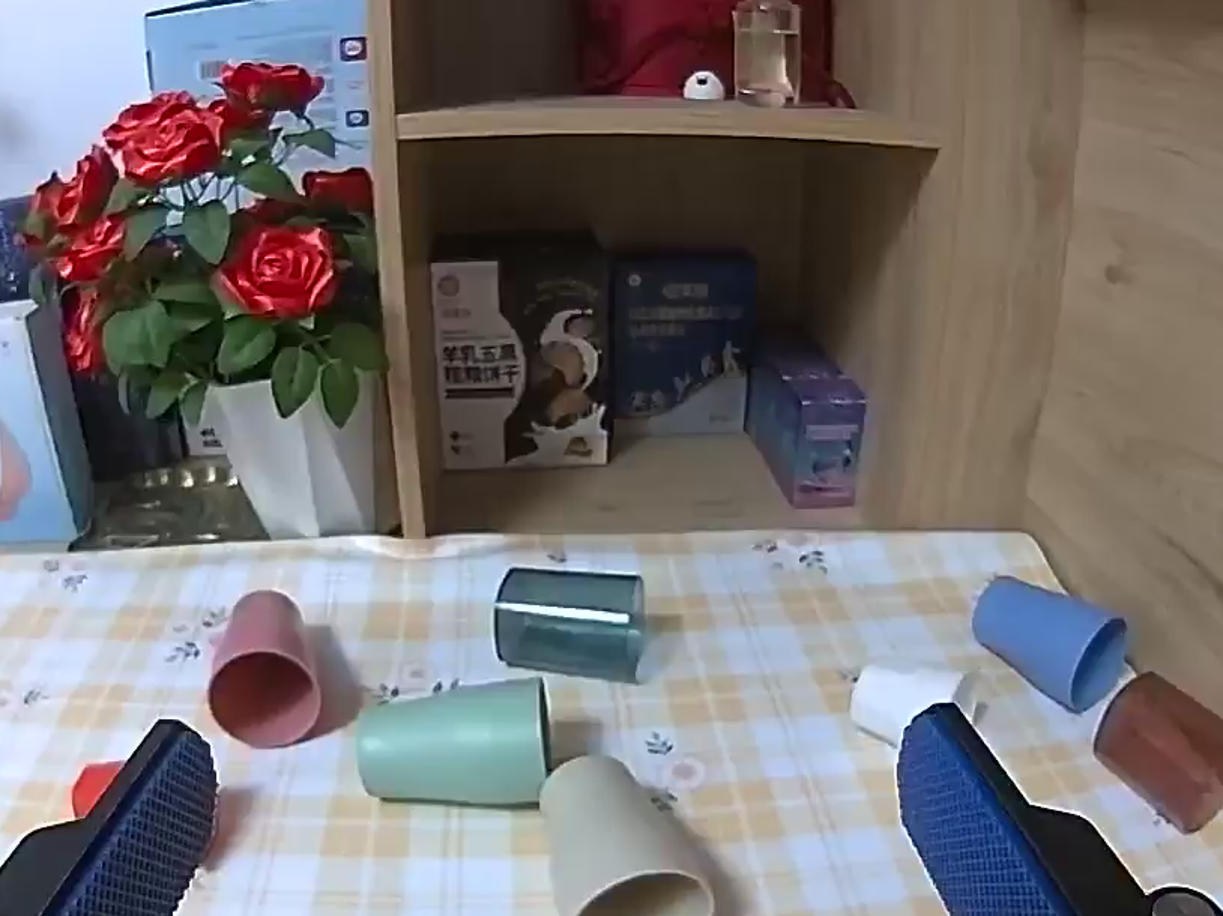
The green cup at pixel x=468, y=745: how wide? 64 mm
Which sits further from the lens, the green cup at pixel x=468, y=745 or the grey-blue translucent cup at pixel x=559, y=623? the grey-blue translucent cup
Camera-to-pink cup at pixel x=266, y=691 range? 582 mm
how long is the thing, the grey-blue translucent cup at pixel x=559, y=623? 97 mm
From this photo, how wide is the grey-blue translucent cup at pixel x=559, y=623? 69 mm
